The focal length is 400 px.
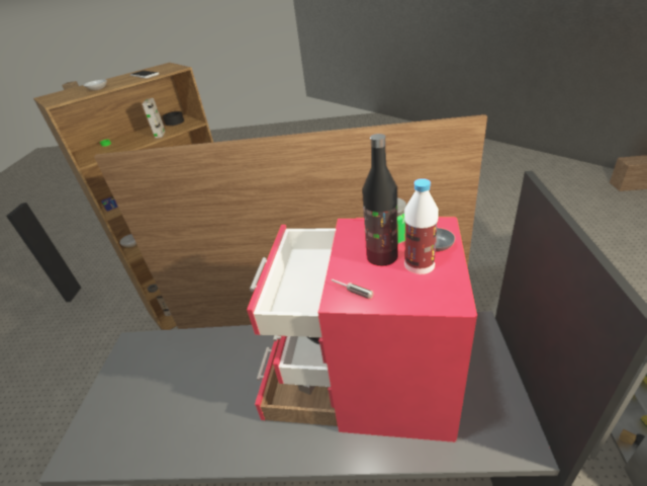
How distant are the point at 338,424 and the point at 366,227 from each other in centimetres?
57.7

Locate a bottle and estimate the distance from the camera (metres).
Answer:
[380,208], 0.836 metres

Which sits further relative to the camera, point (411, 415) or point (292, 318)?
point (411, 415)

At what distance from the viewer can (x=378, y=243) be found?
0.89m

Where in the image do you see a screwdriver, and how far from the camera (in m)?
(357, 290), 0.852 m

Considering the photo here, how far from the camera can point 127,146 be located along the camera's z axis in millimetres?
2027

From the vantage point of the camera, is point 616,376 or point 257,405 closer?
point 616,376

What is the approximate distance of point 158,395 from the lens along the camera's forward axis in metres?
1.29

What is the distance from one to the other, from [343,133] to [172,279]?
103.6 cm

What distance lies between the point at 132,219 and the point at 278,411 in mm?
1003

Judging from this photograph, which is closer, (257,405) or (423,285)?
(423,285)

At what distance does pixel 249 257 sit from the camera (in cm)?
173.7

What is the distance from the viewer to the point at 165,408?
124.9 cm

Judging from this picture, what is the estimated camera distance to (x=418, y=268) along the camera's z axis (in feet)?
2.91

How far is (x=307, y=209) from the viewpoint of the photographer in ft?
5.18

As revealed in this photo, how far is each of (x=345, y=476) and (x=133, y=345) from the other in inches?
35.57

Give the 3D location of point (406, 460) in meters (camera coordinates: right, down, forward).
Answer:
(0.218, 0.567, 1.044)

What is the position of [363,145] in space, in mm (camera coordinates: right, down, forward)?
(142, -346, 1416)

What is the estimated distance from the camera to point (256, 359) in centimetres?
135.9
